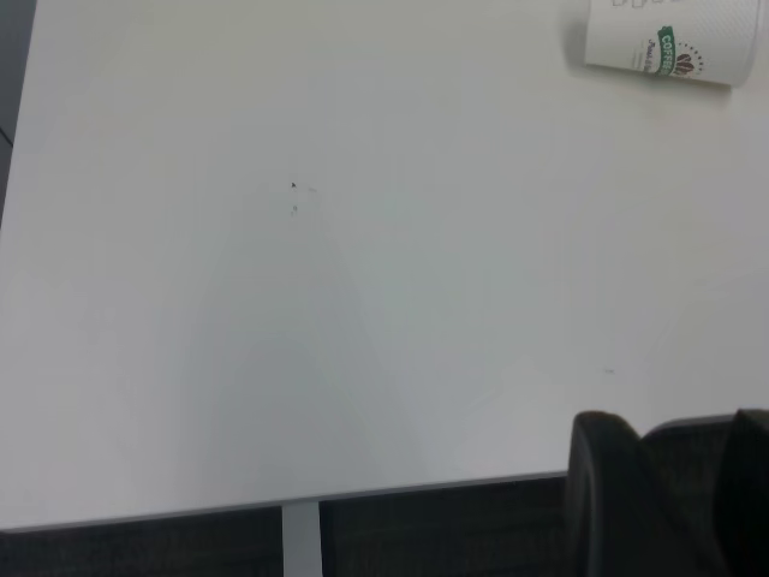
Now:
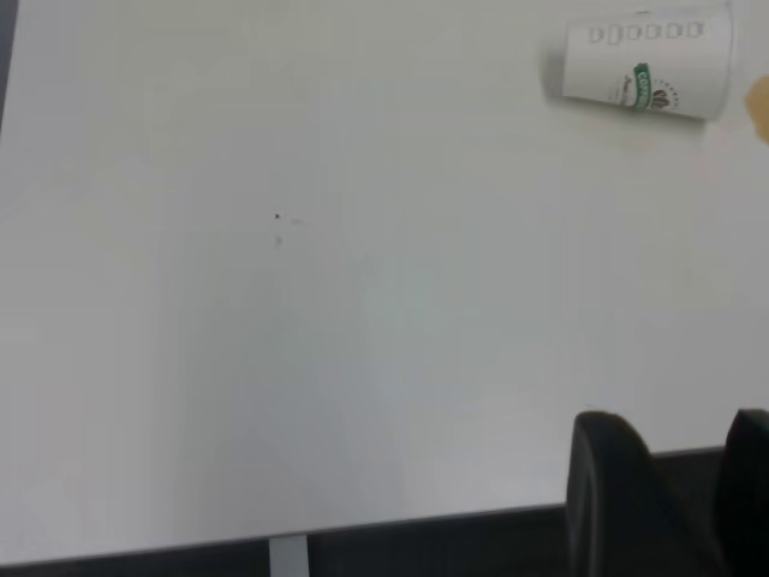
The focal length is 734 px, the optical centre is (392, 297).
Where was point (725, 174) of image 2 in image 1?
[751, 142]
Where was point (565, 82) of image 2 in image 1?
[587, 48]
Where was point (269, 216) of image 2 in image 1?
[285, 186]
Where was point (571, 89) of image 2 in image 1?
[593, 56]
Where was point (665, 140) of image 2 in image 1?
[689, 107]
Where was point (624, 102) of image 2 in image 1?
[647, 69]
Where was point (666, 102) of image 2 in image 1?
[690, 67]
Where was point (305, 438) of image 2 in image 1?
[318, 403]
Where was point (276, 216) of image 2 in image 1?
[293, 185]
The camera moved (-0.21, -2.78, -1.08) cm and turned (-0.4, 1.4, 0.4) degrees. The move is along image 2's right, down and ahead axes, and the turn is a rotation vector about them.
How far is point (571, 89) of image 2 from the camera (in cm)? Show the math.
Match in image 1: (593, 56)
Lens distortion: small
With the camera's turn undone = (593, 56) rotated by (0.4, -1.4, -0.4) degrees = (573, 51)
Parallax in y = 51 - 89 = -38 px
Pixels from centre = 51 - 297 = -246 px
Depth = (focal length × move down - pixels from centre × move ahead) / parallax = (734 × (-2.78) - (-246) × (-1.08)) / (-38) = (-2040.52 - 265.68) / (-38) = -2306.2 / (-38) = 60.7 cm
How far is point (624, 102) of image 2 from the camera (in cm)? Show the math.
Match in image 1: (647, 69)
Lens distortion: small
With the camera's turn undone = (647, 69) rotated by (0.4, -1.4, -0.4) degrees = (626, 64)
Parallax in y = 64 - 102 = -38 px
Pixels from centre = 64 - 297 = -233 px
Depth = (focal length × move down - pixels from centre × move ahead) / parallax = (734 × (-2.78) - (-233) × (-1.08)) / (-38) = (-2040.52 - 251.64) / (-38) = -2292.16 / (-38) = 60.3 cm
